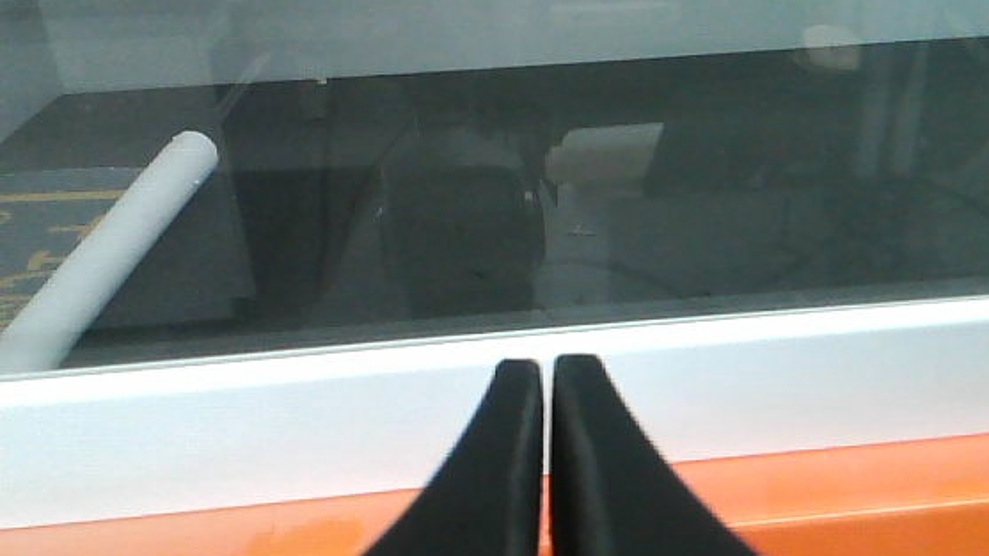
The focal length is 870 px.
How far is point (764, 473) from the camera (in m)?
0.209
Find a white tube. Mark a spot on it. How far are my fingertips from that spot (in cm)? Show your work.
Where the fingertips would meet: pixel (548, 416), depth ~ 12.0 cm
White tube: pixel (125, 246), depth ~ 53.5 cm
Forward = object depth - fingertip depth = 53.5 - 12.0 = 41.5 cm
Right of the fingertips ~ -25.5 cm
Down from the fingertips ~ 0.0 cm
Straight-line distance = sqrt(forward**2 + right**2 + down**2) = sqrt(41.5**2 + (-25.5)**2 + 0.0**2) = 48.7 cm
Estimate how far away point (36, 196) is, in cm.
66.8
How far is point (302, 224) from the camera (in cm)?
61.7
